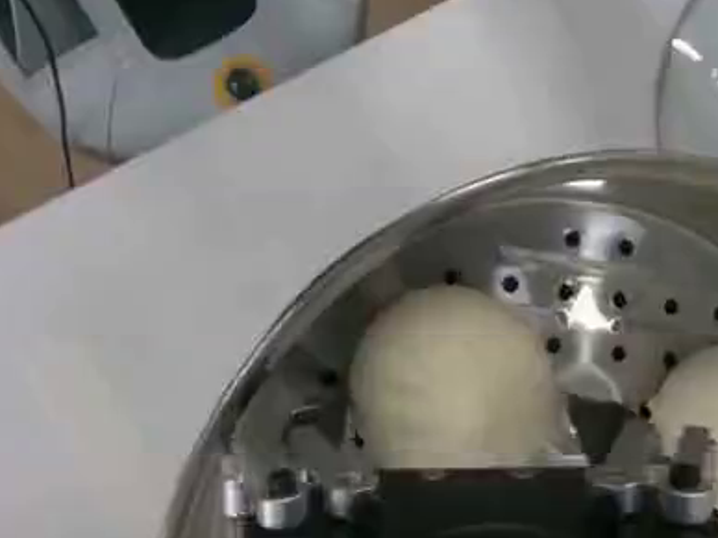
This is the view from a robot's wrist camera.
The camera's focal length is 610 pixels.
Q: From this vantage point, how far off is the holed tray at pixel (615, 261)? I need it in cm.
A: 25 cm
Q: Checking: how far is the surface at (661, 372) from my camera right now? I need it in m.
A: 0.25 m
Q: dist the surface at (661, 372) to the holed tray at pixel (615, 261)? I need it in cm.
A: 5 cm
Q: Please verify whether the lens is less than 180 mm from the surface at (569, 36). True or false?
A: False
